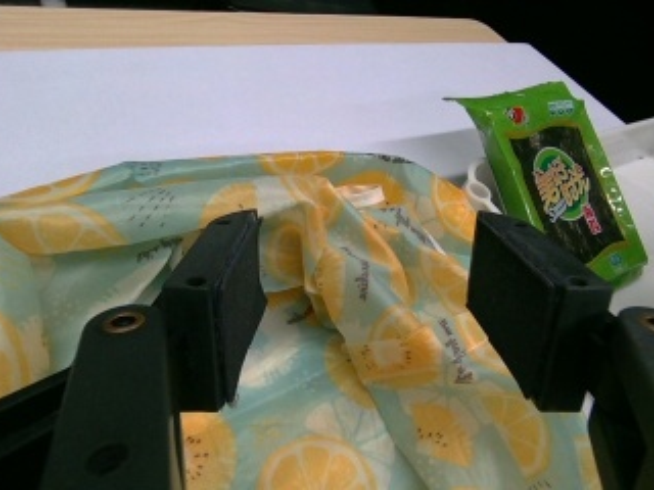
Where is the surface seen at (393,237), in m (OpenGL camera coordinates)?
(0.031, 0.003, -0.204)

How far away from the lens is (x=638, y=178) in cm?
40.6

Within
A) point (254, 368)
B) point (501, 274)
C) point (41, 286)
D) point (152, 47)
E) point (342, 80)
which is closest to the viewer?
point (501, 274)

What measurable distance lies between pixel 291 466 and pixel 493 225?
120mm

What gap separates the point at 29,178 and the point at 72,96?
0.074 m

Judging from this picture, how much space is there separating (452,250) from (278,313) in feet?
0.345

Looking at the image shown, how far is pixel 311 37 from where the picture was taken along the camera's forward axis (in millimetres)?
436

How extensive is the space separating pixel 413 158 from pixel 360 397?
0.201 metres

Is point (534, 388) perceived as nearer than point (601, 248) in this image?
Yes

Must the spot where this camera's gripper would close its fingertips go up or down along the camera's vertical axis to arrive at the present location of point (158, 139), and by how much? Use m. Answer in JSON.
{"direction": "up", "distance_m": 0.066}

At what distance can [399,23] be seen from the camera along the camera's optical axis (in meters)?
0.517

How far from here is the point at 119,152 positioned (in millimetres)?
258

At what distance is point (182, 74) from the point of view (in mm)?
321

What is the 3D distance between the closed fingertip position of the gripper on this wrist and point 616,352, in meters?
0.056

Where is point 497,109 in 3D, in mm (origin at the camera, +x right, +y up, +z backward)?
(109, 86, -279)

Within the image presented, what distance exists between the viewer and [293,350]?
0.194 metres

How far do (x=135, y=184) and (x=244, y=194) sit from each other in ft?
0.165

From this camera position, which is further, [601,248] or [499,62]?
[499,62]

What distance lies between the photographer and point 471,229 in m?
0.245

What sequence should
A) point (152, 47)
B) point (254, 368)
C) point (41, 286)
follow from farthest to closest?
point (152, 47)
point (254, 368)
point (41, 286)

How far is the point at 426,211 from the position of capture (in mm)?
245

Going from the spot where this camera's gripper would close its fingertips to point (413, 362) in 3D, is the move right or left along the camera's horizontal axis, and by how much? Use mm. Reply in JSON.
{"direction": "right", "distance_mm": 22}

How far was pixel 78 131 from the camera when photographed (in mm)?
259

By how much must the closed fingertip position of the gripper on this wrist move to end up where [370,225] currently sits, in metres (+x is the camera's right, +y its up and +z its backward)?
(0.008, 0.011, -0.091)

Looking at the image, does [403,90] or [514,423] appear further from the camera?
[403,90]

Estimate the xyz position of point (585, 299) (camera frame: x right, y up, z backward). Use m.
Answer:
(0.044, -0.009, -0.074)

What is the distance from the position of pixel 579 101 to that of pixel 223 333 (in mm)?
328
